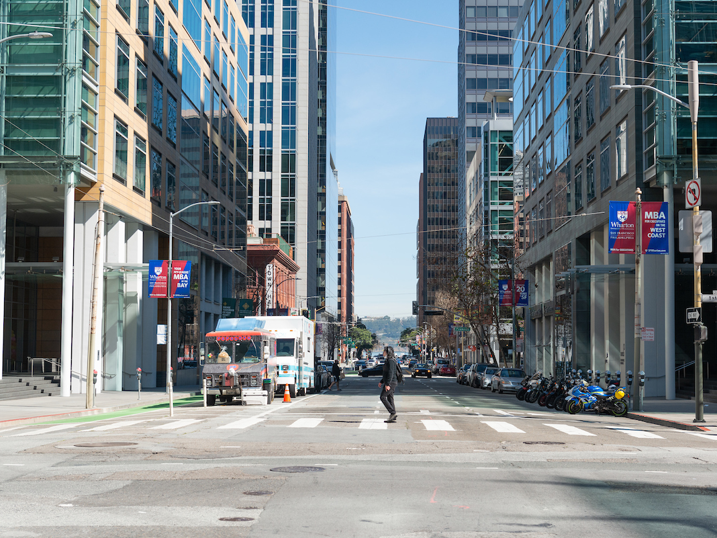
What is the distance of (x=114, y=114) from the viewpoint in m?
40.7

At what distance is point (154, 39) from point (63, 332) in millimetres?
20518

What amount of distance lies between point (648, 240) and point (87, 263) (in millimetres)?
24908

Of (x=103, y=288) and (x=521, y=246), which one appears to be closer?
(x=103, y=288)

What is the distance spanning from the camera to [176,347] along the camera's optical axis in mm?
52863

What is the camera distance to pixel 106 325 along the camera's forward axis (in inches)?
1677

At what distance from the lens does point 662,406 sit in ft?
97.1

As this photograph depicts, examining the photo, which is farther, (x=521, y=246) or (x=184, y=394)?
(x=521, y=246)

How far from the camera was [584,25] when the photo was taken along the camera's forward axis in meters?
47.5

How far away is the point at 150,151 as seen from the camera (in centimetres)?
4715

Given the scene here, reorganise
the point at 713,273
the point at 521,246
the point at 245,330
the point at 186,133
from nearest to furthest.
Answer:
the point at 245,330 < the point at 713,273 < the point at 186,133 < the point at 521,246

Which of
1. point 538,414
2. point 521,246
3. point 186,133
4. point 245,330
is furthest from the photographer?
point 521,246

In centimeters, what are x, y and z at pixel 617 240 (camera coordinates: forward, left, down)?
(2771, -892, -99)

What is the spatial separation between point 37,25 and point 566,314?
3375 cm

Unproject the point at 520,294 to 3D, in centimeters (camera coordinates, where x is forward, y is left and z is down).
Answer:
(5296, -1068, 168)

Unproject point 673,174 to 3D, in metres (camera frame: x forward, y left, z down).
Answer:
(34.07, -13.33, -4.01)

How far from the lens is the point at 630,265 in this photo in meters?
37.8

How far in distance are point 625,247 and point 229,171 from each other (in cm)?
4762

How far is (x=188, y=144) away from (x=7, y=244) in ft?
47.7

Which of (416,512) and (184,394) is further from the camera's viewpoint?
(184,394)

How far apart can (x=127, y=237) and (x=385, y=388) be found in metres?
29.5

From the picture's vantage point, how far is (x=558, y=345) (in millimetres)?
53695

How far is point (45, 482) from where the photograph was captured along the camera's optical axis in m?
10.5
